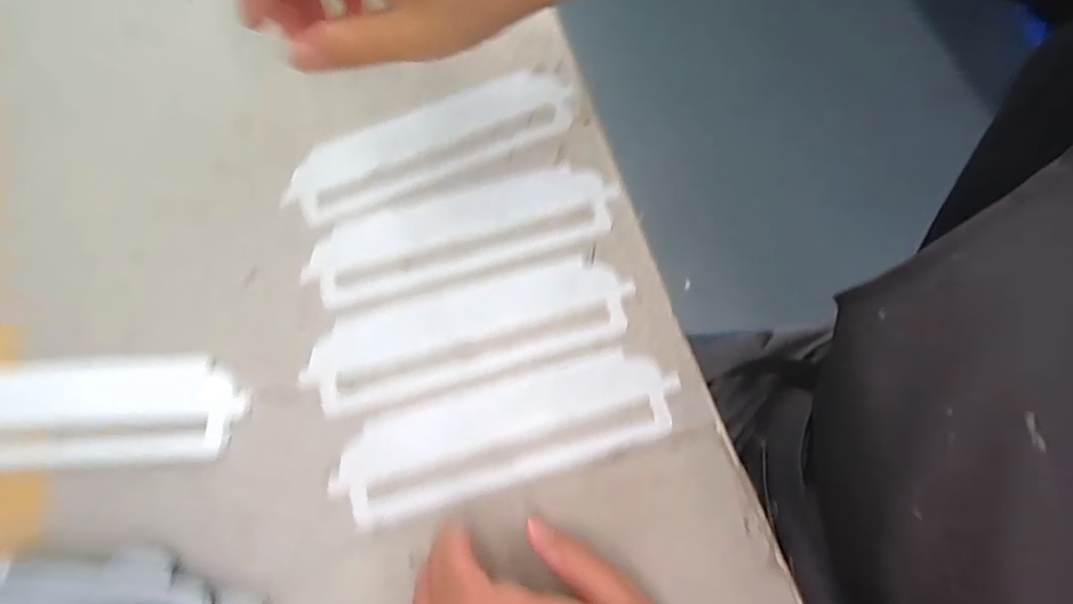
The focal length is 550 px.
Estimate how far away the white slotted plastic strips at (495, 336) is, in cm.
31.8
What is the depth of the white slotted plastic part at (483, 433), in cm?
30.4
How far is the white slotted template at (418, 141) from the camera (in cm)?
35.0
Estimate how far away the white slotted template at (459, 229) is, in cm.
33.7
